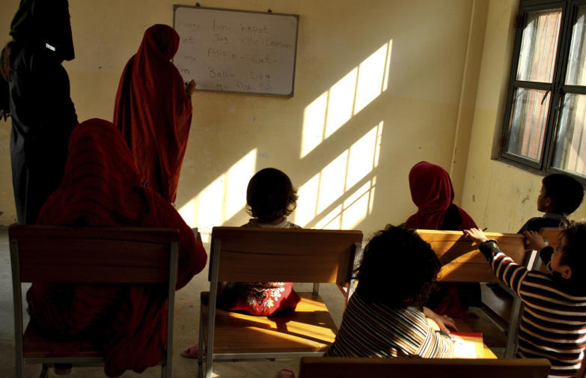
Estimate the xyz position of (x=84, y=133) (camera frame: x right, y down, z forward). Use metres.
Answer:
(-0.64, -0.17, 1.67)

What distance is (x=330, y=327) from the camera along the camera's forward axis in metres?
2.10

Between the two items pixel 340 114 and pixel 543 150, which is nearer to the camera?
pixel 543 150

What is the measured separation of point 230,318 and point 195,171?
2.40 m

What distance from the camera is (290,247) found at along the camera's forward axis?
70.3 inches

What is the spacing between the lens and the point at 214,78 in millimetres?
4126

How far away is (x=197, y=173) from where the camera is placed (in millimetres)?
4318

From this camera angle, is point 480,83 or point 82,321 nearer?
point 82,321

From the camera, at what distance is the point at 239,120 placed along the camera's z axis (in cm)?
426

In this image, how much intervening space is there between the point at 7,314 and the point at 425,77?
3.35 meters

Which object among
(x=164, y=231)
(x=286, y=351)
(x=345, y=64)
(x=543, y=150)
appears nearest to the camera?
(x=164, y=231)

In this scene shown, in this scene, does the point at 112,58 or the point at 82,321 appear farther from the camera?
the point at 112,58

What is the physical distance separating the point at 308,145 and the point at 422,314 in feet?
10.3

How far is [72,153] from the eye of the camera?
1647 mm

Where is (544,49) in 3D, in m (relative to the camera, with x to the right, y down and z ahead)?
(1.76, -0.98, 3.69)

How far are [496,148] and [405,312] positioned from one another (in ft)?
10.5

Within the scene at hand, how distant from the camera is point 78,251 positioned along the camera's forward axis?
5.03 ft

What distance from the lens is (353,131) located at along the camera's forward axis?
4377 millimetres

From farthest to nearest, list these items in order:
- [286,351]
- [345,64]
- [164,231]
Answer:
[345,64] > [286,351] > [164,231]

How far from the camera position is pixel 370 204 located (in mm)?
4548

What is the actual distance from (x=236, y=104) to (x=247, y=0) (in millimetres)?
783

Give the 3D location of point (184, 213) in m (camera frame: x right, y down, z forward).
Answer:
(-0.87, 0.20, 4.37)

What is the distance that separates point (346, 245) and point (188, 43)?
2.72 meters
